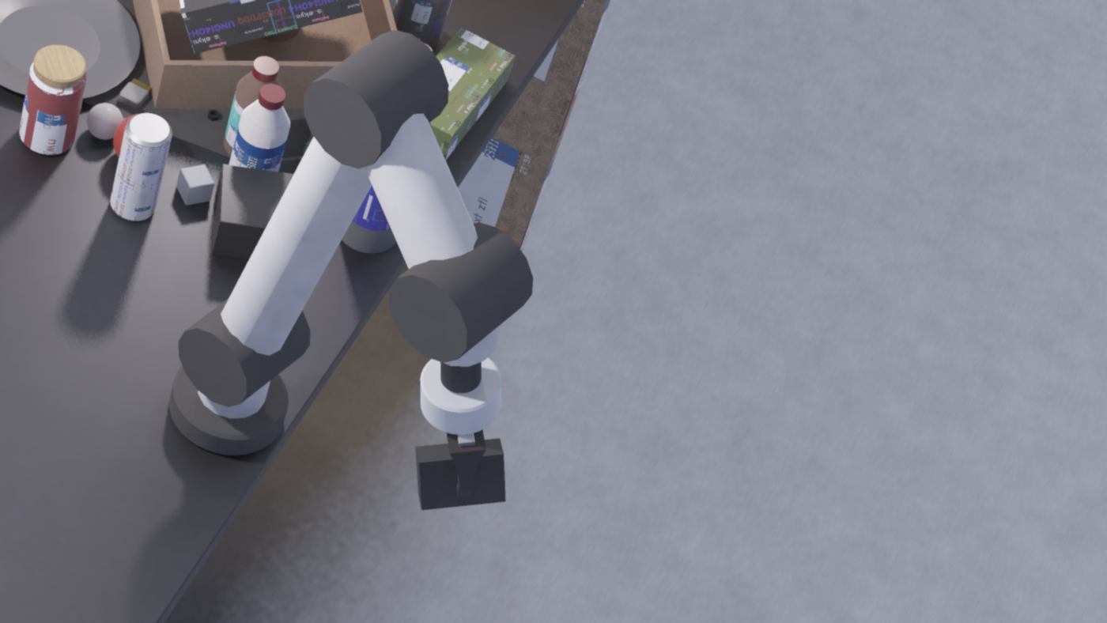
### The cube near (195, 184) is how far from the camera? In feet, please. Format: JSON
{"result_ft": 12.5}

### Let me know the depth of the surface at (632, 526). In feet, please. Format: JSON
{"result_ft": 15.2}

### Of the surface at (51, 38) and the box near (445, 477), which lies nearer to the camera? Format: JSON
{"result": "box near (445, 477)"}

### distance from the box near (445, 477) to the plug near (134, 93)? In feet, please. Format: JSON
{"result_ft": 2.5}

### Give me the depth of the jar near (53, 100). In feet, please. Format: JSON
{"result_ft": 12.3}

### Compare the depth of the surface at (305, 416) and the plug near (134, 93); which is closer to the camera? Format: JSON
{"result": "plug near (134, 93)"}

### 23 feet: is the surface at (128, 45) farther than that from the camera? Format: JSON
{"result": false}

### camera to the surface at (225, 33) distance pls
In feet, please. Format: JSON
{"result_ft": 12.7}

